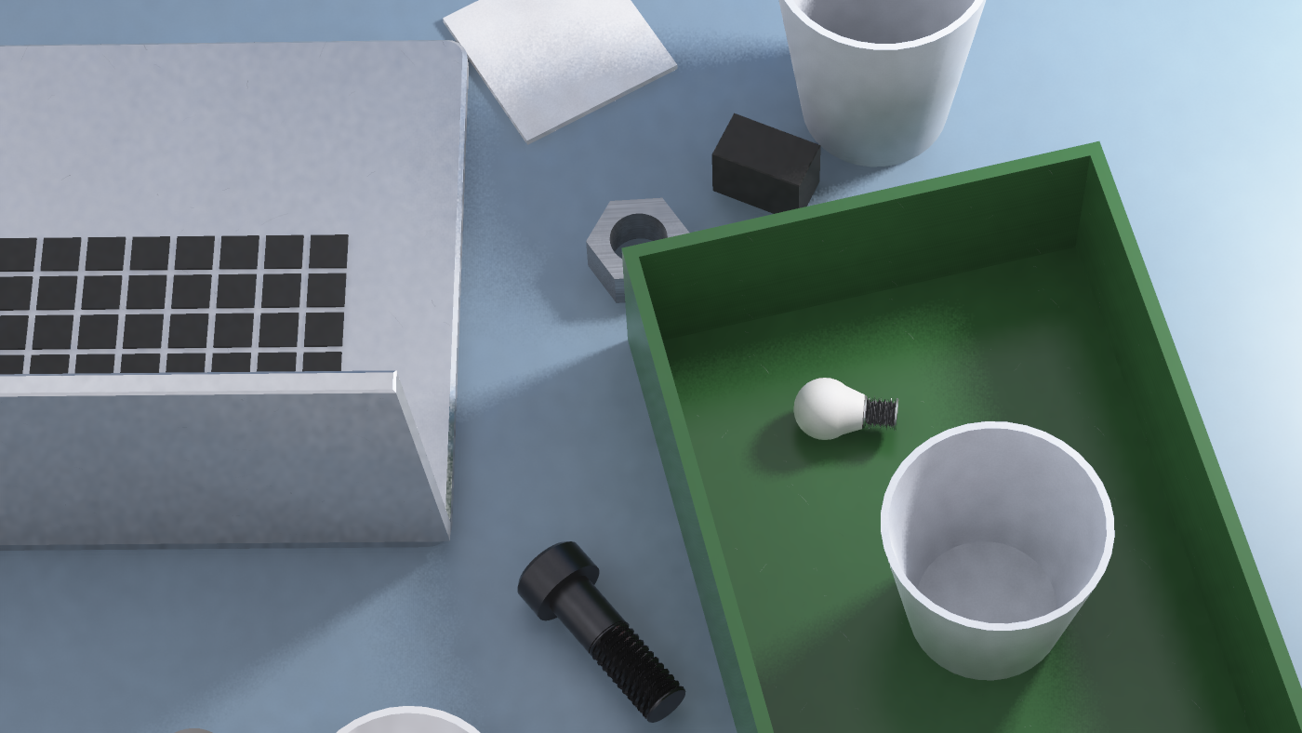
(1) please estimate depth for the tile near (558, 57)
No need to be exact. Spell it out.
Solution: Five feet
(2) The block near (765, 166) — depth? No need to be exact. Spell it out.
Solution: Five feet
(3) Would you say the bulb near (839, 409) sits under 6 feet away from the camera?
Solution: Yes
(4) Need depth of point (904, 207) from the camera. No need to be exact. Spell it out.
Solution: Four feet
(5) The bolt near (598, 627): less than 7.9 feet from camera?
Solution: Yes
